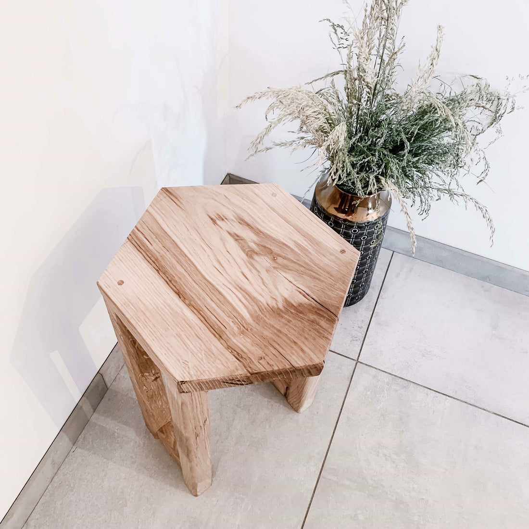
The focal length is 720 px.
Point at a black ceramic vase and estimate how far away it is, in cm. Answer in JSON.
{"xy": [355, 227], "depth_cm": 144.8}
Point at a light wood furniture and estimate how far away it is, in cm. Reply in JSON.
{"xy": [222, 306], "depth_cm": 113.8}
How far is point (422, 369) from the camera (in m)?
1.589
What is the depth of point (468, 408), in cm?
153.7
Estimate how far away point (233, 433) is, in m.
1.464
